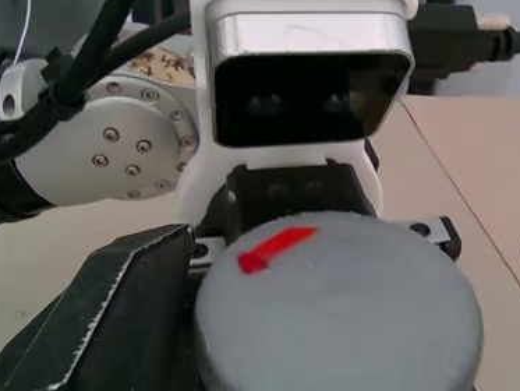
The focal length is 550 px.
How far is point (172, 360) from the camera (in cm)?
8.6
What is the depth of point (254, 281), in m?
0.092
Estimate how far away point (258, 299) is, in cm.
8.7
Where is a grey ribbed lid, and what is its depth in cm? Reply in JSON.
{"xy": [339, 321], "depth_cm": 8.5}
